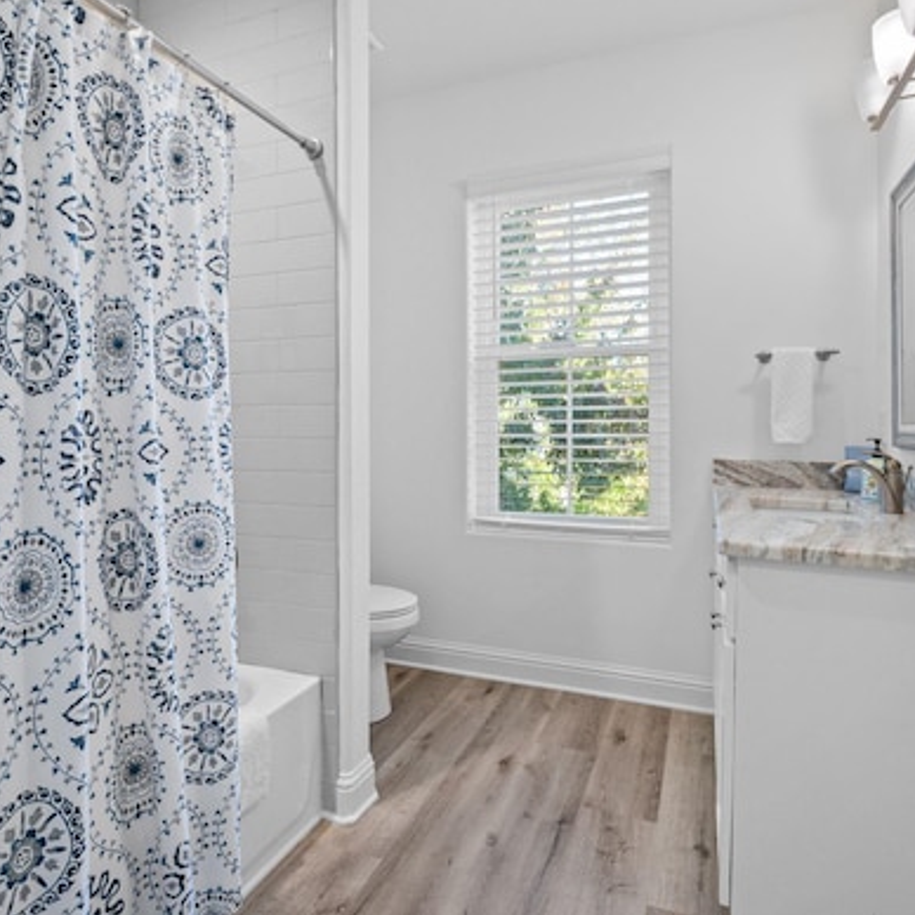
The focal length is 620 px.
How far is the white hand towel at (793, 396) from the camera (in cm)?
228.7
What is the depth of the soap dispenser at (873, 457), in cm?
206.8
